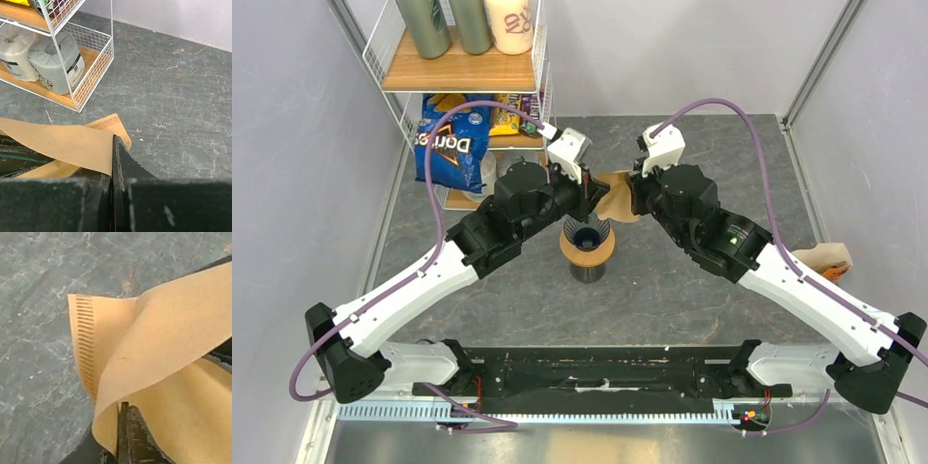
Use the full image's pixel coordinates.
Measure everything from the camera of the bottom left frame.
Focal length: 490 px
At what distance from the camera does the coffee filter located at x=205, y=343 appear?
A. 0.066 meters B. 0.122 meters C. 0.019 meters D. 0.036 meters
B
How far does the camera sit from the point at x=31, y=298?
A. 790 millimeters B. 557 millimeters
B
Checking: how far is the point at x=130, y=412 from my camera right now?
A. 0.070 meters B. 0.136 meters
B
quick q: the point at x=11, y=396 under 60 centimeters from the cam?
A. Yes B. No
A
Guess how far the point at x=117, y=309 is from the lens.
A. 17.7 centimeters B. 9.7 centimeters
A
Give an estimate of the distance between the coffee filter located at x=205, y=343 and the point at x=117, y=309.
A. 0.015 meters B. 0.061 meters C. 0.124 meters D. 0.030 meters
B
